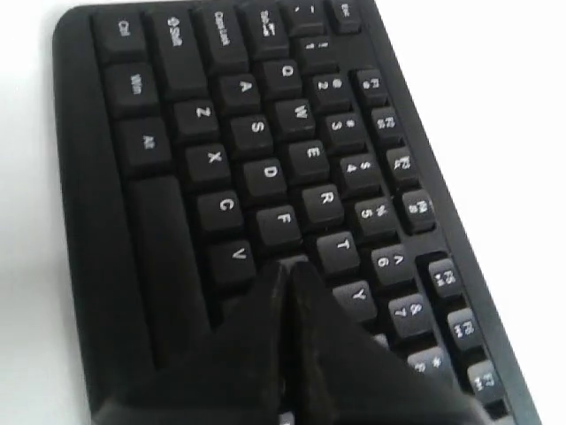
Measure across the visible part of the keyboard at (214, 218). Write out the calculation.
Real span: about 14.7 cm
Endpoints: (66, 225), (454, 208)
Apparent span = sqrt((454 - 66)^2 + (225 - 208)^2) = 388 px
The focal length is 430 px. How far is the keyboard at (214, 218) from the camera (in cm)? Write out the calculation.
Depth = focal length * real span / apparent span = 430 * 14.7 / 388 = 16.3 cm
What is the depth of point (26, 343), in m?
0.144
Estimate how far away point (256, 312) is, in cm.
8.6
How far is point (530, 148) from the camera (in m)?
0.228
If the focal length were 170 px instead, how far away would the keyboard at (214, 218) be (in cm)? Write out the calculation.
Depth = focal length * real span / apparent span = 170 * 14.7 / 388 = 6.4 cm
